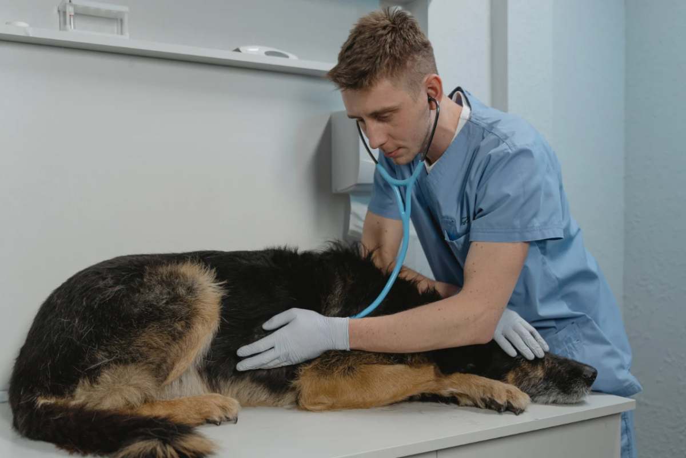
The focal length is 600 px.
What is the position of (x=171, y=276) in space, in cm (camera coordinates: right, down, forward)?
(-39, 11, 135)

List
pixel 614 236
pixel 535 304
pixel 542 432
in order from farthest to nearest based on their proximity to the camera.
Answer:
1. pixel 614 236
2. pixel 535 304
3. pixel 542 432

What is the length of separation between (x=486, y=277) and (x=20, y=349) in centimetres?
111

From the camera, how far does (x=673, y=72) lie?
2.38m

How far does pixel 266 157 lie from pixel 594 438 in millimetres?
1243

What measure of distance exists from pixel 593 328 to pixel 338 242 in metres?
0.69

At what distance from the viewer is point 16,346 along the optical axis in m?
1.61

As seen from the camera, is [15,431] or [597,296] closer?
[15,431]

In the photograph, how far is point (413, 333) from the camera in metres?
1.33

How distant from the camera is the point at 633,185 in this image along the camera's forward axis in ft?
8.39

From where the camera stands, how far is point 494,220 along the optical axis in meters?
1.39

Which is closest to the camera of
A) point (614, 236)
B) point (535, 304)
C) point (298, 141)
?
point (535, 304)

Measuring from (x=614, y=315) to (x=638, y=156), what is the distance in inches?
45.1

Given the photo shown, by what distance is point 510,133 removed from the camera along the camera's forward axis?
58.6 inches

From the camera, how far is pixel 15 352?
160 cm

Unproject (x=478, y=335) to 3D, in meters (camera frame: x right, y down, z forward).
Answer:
(0.31, 0.24, 1.36)

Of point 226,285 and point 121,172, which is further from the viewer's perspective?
point 121,172

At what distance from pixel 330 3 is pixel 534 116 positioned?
87 cm

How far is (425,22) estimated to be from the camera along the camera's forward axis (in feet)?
6.95

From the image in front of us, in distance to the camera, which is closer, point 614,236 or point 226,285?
point 226,285

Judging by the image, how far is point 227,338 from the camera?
137 centimetres

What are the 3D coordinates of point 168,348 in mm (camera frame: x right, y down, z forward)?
(-367, 251, 1264)

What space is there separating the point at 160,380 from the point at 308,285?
414 millimetres
